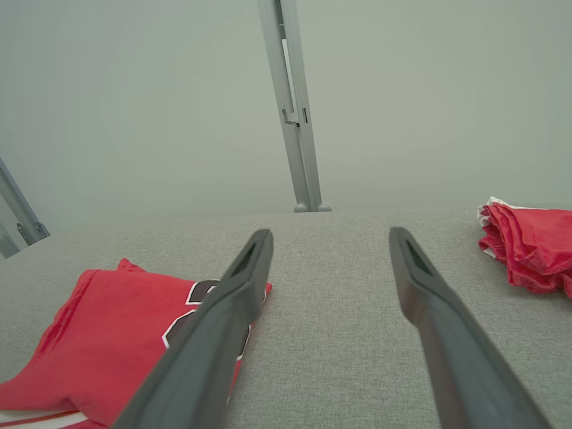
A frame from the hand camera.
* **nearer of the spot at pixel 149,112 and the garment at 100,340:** the garment at 100,340
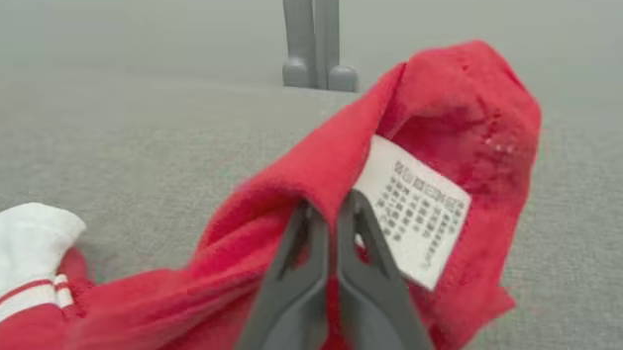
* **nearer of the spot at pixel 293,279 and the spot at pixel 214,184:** the spot at pixel 293,279
